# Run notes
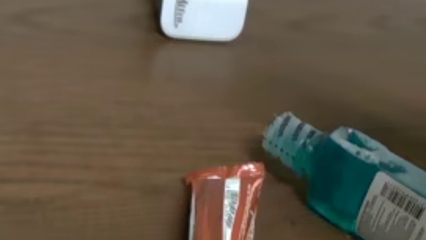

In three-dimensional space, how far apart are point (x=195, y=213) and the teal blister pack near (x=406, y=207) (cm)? 12.4cm
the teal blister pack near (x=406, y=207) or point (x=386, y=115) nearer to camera The teal blister pack near (x=406, y=207)
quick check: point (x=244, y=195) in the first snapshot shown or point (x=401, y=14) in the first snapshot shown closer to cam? Point (x=244, y=195) in the first snapshot shown
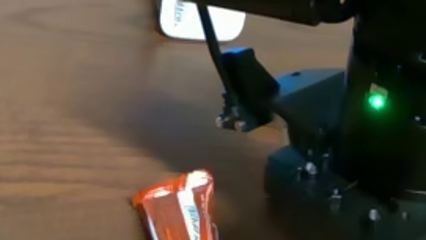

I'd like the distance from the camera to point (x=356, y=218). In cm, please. 19.6cm
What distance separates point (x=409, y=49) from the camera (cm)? 17.2cm
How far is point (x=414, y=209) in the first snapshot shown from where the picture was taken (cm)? 30.6cm
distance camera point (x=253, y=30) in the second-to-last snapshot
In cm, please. 57.8cm
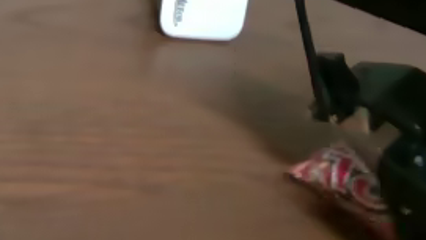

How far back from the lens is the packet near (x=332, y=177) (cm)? 37.0cm
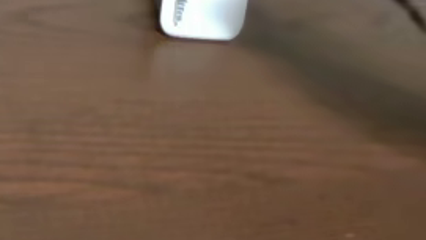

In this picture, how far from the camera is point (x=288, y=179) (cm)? 38.5cm
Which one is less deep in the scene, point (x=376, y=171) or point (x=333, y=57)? Point (x=376, y=171)
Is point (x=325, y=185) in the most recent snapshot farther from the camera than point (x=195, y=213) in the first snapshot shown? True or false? True
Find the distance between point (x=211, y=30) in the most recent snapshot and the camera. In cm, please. 51.5cm
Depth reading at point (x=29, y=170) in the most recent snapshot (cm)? 33.3cm
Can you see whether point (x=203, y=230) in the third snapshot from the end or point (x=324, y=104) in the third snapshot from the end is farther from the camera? Point (x=203, y=230) in the third snapshot from the end
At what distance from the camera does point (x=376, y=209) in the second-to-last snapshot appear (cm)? 33.9cm
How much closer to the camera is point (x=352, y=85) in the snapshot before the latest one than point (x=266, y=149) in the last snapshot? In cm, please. 10.0cm
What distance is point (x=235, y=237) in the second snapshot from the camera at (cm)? 32.9cm
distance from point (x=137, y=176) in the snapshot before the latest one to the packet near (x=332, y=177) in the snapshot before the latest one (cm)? 13.7cm
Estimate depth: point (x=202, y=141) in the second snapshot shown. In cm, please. 39.6cm
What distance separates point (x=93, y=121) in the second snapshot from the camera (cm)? 38.5cm
